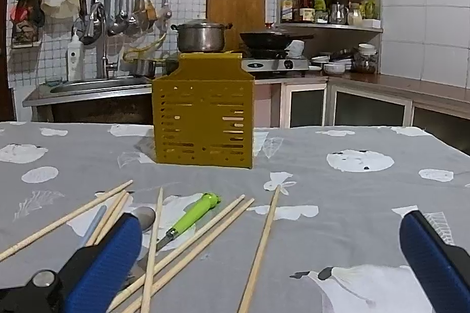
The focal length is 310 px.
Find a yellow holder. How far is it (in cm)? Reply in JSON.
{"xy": [203, 118], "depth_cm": 45.1}
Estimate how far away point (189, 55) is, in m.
0.51
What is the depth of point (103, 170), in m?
0.42
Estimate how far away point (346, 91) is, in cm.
166.2
